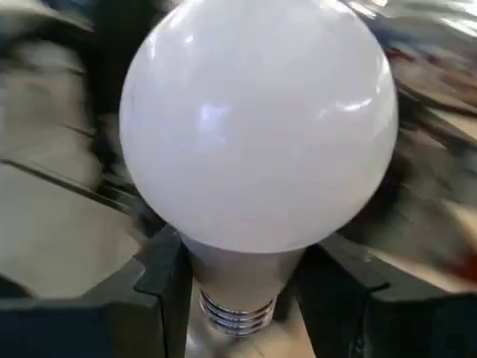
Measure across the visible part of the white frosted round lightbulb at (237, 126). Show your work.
True size: about 5.8 cm
Edges: (120, 126), (397, 126)
Apparent size = 397 - 120 = 277 px
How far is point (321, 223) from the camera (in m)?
0.065
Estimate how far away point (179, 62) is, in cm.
6.1
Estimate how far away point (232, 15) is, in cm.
6.0
